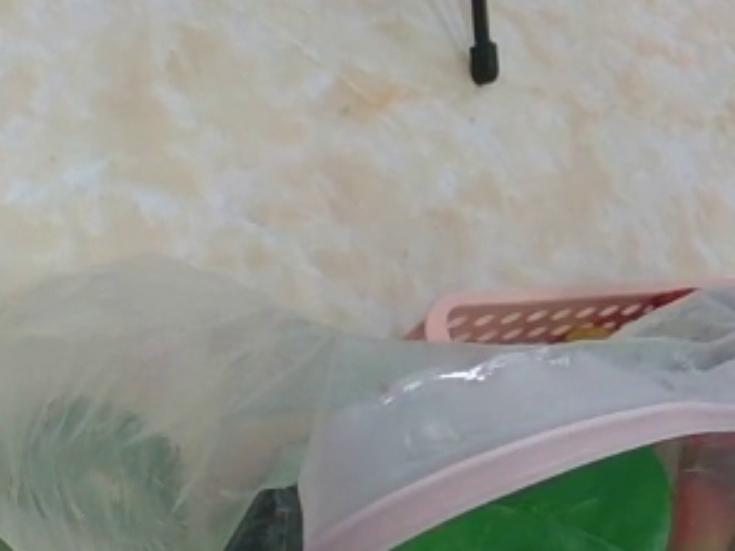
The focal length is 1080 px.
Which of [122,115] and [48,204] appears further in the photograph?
[122,115]

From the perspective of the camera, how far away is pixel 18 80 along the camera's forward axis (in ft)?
1.456

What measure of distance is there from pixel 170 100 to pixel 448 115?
0.168 meters

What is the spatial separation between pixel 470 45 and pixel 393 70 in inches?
2.73

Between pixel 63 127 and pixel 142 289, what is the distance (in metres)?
0.081

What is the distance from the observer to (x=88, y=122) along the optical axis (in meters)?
0.453

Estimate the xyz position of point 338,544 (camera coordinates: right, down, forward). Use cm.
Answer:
(-0.3, 3.0, 11.6)

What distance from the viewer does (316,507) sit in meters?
0.123

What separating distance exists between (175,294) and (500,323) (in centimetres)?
13.1

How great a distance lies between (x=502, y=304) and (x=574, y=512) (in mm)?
217

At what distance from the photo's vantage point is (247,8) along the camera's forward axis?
542mm

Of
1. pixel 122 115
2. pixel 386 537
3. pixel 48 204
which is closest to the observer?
pixel 386 537

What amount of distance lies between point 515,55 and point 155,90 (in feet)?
0.831

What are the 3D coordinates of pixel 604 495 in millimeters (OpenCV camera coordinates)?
(46, 43, 209)

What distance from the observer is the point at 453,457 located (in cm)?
12.5

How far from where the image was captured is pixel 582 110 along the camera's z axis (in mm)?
665

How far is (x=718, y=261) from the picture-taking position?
672 millimetres

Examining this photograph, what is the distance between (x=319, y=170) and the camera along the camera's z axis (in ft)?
1.697

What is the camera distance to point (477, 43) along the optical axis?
612 millimetres

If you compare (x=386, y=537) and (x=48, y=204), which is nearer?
(x=386, y=537)

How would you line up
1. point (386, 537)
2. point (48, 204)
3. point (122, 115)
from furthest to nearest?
point (122, 115)
point (48, 204)
point (386, 537)

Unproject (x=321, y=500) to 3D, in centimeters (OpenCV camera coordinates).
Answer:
(-0.6, 2.6, 12.4)
